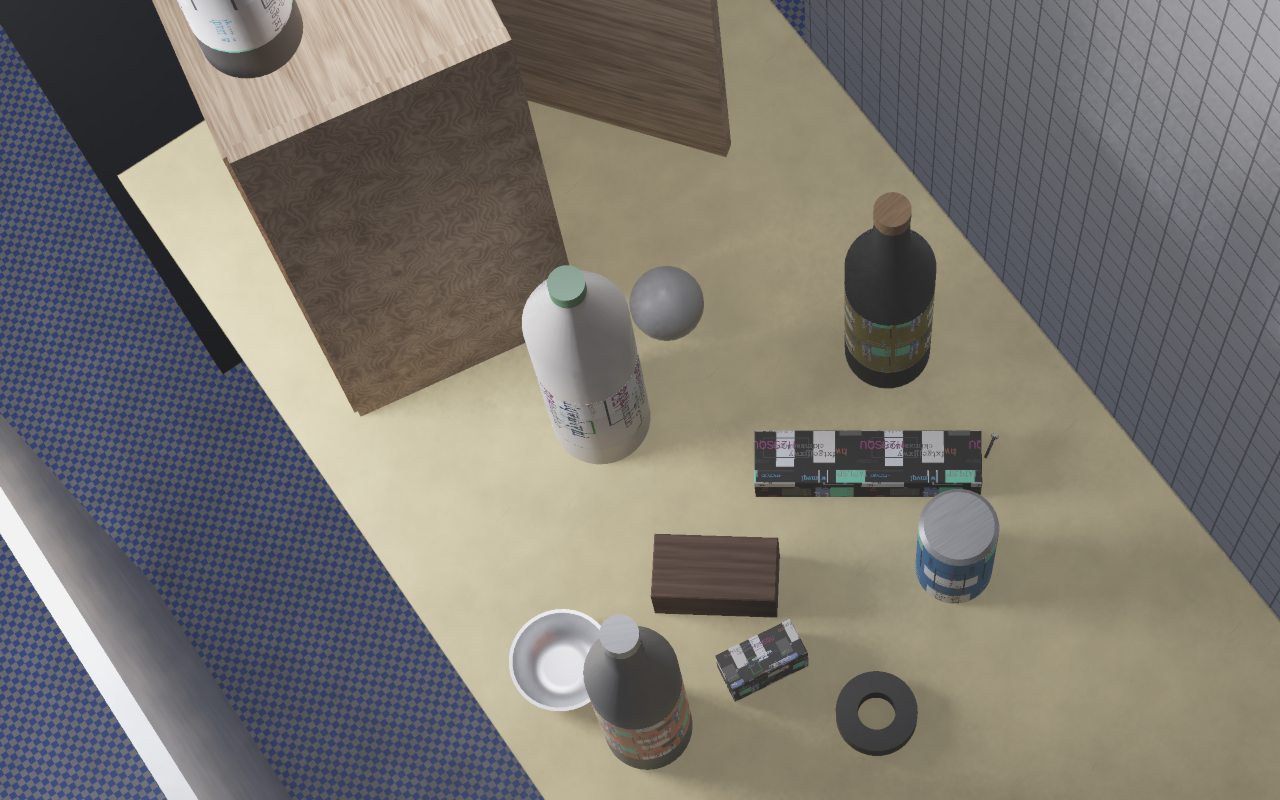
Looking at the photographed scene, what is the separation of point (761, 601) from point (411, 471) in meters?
0.345

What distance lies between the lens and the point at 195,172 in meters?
2.451

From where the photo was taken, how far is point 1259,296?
2.381 meters

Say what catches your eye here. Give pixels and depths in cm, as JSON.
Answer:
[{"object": "can", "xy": [956, 545], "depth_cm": 214.5}]

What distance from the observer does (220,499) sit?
10.988ft

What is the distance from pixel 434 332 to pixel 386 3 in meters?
0.434

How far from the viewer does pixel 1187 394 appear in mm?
2712

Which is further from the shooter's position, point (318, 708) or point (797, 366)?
point (318, 708)

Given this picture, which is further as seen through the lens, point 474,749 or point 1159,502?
point 474,749

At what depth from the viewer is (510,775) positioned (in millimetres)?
3197

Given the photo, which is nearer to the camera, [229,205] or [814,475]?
[814,475]

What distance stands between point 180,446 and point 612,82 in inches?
48.31

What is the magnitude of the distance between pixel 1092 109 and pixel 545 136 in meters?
0.516

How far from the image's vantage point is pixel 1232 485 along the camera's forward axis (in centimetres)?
275.8

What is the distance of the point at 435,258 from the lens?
2.135 metres

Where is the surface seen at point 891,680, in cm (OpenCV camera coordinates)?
(21.3, 23.7, 221.5)

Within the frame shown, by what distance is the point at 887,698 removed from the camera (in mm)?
2219

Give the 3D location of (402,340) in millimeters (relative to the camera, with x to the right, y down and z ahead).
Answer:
(-204, -51, 2248)
